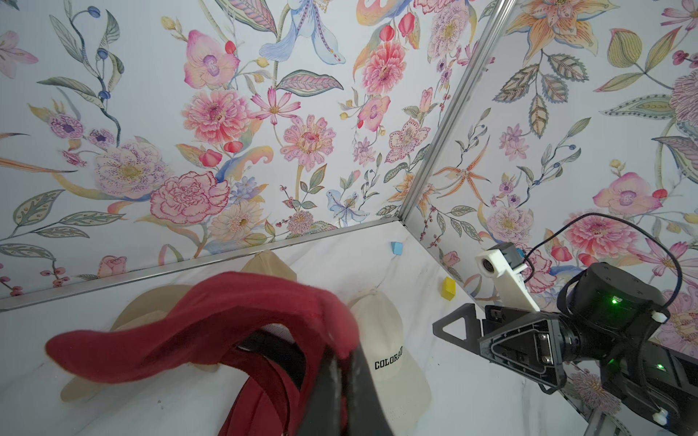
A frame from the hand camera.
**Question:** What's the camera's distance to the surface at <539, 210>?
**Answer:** 0.668 metres

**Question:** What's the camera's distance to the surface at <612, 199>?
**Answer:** 0.554 metres

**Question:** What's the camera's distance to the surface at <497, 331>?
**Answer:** 0.277 metres

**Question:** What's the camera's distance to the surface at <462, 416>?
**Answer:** 0.514 metres

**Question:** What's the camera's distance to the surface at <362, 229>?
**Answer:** 0.890 metres

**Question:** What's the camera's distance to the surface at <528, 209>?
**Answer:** 0.690 metres

